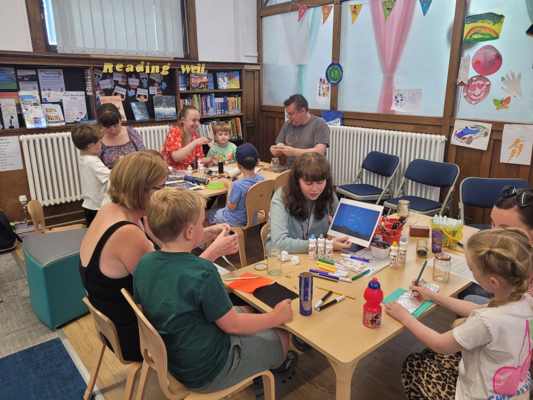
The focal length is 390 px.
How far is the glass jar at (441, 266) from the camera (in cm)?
182.9
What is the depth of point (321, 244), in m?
2.012
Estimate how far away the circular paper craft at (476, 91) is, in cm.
388.7
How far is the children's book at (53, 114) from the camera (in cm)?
446.5
